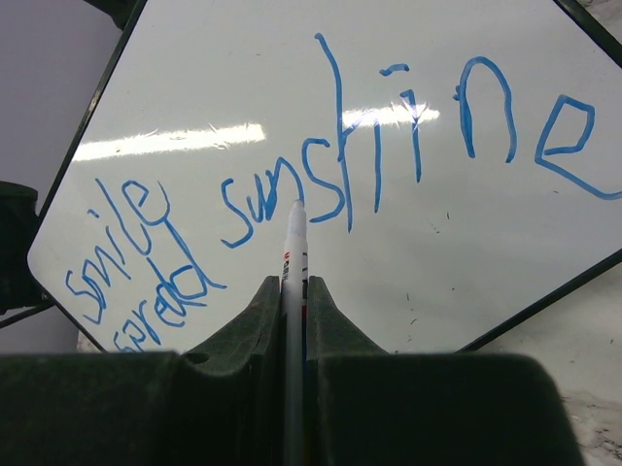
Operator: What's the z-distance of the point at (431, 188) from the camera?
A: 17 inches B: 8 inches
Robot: B
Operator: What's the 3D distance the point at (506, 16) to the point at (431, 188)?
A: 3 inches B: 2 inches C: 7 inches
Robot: A
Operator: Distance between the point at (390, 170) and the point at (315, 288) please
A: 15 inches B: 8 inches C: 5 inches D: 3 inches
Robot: C
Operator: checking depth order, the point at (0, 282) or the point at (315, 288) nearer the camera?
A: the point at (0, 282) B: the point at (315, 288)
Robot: B
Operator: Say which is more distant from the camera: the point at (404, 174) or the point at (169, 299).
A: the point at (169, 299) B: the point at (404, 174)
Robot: A
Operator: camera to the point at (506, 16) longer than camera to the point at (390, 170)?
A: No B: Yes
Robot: A
